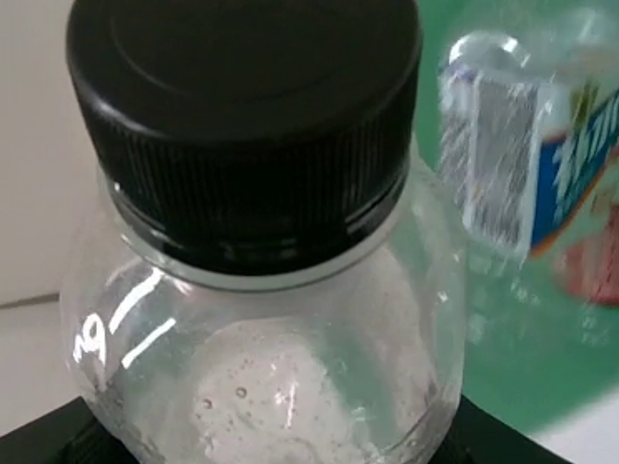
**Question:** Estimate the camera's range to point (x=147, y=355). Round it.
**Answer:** 0.08 meters

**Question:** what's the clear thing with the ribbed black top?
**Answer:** a clear plastic bottle

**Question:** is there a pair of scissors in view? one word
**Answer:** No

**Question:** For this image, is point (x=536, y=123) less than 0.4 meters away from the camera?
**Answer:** Yep

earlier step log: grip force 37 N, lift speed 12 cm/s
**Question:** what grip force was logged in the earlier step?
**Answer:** 37 N

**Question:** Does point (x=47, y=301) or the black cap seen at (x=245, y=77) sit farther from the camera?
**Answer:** Point (x=47, y=301)

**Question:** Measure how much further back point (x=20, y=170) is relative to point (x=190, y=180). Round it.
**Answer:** 0.72 meters

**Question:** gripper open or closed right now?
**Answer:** closed around the bottle

